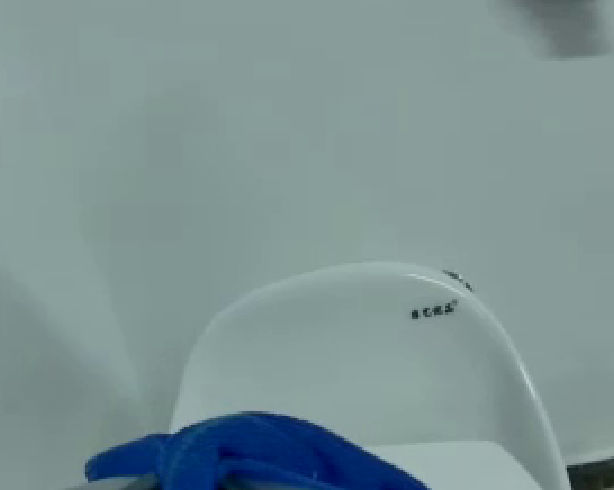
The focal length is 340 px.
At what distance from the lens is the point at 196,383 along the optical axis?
1.223 ft

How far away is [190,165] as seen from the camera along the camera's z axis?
0.67m

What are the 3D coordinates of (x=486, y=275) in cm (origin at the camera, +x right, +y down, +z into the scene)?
(32.5, 4.5, 62.4)

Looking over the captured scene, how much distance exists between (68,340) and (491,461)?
2.478ft

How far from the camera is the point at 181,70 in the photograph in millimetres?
652

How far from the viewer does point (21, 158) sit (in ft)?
1.88

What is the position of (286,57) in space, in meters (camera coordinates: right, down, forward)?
(-0.021, -0.349, 0.625)

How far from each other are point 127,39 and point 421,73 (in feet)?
1.98

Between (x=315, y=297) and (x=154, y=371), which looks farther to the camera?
(x=154, y=371)

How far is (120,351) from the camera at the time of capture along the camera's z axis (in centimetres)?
73.3

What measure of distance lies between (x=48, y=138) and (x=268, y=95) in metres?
0.54

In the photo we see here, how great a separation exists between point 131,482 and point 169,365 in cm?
75.5

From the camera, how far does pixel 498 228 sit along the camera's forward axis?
61.3cm

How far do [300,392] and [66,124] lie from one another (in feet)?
2.69

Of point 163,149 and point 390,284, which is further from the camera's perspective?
point 163,149

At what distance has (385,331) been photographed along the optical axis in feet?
1.25

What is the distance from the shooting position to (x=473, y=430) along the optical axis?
33.0 cm

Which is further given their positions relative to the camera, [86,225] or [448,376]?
[86,225]

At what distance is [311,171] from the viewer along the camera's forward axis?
0.65 m

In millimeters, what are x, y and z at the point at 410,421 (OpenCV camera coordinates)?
(122, 184, 353)

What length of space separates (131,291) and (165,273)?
0.11 metres
